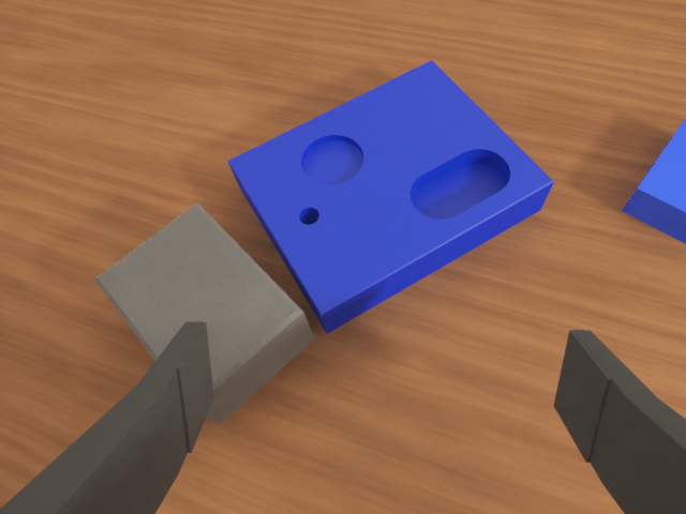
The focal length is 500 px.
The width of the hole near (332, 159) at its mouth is 0.025 meters.
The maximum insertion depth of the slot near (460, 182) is 0.009 meters.
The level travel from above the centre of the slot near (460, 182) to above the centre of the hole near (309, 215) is 0.057 meters.
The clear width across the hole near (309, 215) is 0.008 meters.
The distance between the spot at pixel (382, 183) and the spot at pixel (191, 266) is 0.075 meters.
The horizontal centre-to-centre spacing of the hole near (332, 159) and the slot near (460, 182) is 0.050 meters.
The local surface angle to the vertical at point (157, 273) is 90°.
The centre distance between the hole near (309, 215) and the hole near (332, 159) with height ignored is 0.027 meters.
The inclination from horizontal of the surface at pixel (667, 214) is 90°.
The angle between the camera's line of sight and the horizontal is 62°.
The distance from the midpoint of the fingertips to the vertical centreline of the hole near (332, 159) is 0.091 meters.
